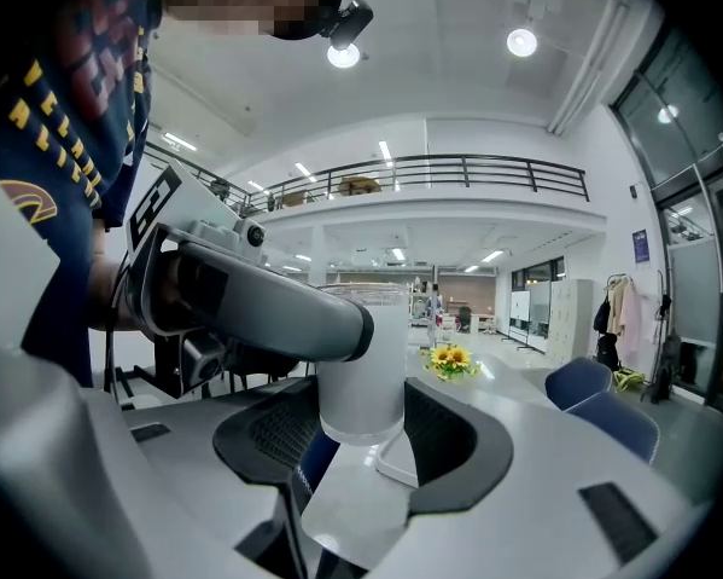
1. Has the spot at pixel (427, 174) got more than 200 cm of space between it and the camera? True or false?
True.
